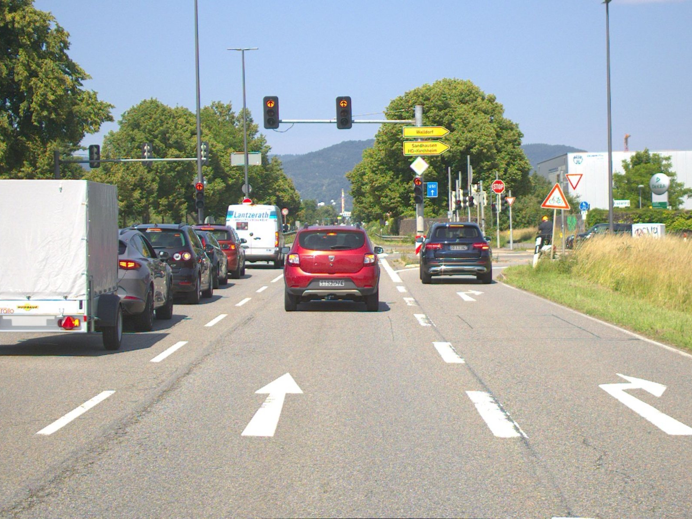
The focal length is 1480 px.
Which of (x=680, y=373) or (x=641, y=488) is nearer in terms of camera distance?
(x=641, y=488)

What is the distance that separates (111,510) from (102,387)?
6.17 meters

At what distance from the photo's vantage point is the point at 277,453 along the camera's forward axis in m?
10.0

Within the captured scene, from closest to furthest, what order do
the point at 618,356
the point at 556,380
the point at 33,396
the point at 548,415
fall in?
1. the point at 548,415
2. the point at 33,396
3. the point at 556,380
4. the point at 618,356

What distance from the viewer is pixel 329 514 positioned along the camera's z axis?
787 cm

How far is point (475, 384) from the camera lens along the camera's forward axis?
14341 mm

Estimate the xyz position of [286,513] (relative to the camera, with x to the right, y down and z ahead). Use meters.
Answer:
(-0.32, 1.35, 7.91)

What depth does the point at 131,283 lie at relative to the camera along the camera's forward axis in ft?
64.9

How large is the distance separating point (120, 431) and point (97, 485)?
231 centimetres

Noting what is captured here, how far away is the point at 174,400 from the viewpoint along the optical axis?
43.1ft

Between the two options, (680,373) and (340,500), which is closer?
(340,500)

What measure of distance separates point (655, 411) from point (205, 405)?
12.5 ft

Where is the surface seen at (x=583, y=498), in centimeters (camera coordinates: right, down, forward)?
(134, 134, 837)

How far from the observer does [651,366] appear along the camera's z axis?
16.2 metres

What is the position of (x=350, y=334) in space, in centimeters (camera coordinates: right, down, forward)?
(6, 105, 2101)

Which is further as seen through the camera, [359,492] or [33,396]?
[33,396]

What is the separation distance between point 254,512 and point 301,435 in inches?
114

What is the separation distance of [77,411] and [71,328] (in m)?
5.05

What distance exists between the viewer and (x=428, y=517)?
25.7 ft

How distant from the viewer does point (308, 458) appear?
989cm

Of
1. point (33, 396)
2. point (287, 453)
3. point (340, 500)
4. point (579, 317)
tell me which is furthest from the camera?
point (579, 317)

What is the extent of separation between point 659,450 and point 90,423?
4.36 meters

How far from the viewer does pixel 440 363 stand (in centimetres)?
1654
